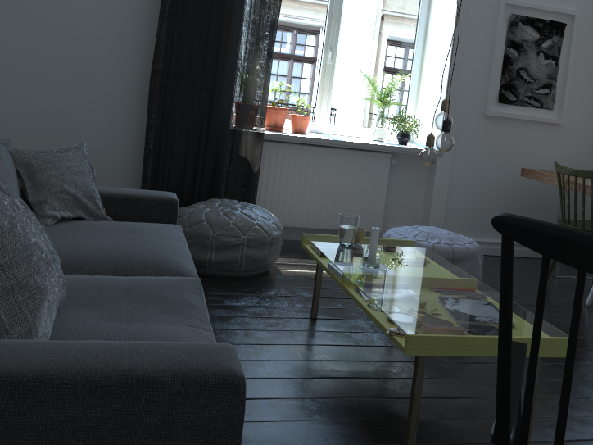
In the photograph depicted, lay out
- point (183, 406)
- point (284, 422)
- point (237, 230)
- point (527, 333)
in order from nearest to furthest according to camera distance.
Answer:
point (183, 406), point (284, 422), point (237, 230), point (527, 333)

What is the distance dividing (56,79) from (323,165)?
1.89 m

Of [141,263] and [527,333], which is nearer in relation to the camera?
[141,263]

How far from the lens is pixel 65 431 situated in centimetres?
158

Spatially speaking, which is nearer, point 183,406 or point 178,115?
point 183,406

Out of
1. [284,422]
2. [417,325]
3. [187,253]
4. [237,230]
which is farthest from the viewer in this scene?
[417,325]

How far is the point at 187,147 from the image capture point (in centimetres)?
477

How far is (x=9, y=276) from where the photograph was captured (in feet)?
5.84

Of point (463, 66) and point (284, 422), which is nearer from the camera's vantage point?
point (284, 422)

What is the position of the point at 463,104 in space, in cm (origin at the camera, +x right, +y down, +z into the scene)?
(125, -88, 531)

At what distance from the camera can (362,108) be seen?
18.5 feet

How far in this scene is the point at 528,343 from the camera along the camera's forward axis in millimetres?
2409

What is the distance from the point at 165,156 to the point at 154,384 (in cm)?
325

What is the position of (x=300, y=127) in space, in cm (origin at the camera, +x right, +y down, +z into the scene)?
(3, -69, 524)

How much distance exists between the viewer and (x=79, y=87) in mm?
4672

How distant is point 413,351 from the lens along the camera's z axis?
231 cm

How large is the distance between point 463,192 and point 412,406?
10.7ft

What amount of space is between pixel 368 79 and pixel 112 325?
370cm

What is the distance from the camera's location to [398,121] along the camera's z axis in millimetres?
5381

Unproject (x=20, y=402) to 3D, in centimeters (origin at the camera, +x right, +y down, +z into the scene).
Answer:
(-55, 35, 155)

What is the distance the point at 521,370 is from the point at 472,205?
413cm

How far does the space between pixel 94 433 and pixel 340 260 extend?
23.5 feet

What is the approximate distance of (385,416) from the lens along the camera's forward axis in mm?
2674
